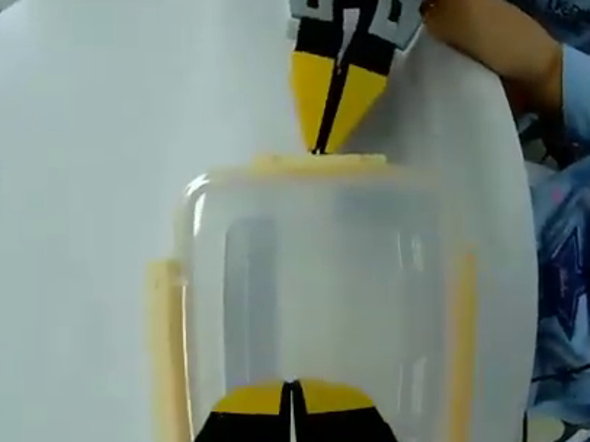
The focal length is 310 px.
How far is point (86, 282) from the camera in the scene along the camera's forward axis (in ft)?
0.67

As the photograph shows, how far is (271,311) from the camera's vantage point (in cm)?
20.0

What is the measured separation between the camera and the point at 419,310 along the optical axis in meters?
0.20

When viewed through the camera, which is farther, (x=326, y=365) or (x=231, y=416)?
(x=326, y=365)

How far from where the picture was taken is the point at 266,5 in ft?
0.85

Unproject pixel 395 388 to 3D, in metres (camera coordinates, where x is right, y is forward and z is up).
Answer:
(0.073, 0.187, -0.119)

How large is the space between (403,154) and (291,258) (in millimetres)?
116

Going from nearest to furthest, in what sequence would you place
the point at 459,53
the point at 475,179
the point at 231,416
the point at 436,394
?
the point at 231,416, the point at 436,394, the point at 475,179, the point at 459,53

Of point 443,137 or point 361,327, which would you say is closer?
point 361,327

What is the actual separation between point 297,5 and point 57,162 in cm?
25.7

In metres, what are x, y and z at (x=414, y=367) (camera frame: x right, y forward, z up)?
(0.087, 0.190, -0.103)

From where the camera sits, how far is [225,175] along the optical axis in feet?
0.72

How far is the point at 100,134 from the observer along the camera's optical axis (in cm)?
23.2

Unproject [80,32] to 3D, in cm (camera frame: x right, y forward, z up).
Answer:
(-27.6, 26.9, 25.2)

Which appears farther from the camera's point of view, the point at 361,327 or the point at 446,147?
the point at 446,147

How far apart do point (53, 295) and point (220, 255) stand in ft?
0.55

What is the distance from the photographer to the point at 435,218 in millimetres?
211

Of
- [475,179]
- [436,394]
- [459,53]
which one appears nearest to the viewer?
[436,394]

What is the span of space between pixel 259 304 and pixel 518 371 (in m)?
0.23

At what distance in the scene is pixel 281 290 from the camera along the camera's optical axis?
203 millimetres

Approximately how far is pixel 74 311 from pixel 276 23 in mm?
318

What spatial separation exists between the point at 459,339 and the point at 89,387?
301 millimetres

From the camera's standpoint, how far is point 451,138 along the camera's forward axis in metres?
0.23
